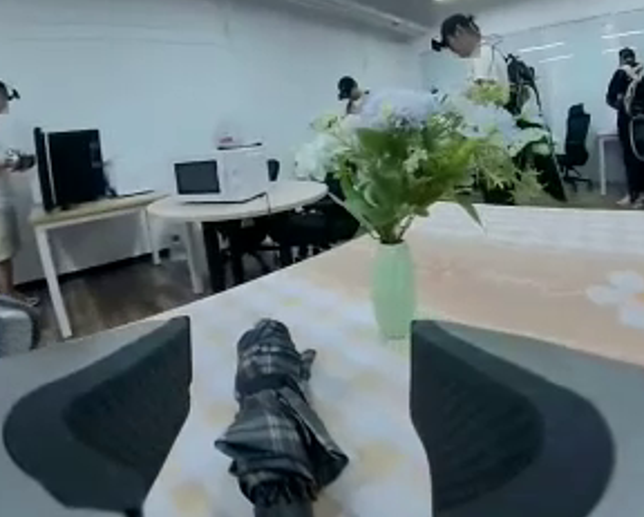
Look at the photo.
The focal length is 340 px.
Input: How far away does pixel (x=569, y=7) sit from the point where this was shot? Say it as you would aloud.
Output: three hundred eighty-six centimetres
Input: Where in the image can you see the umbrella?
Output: (x=271, y=439)
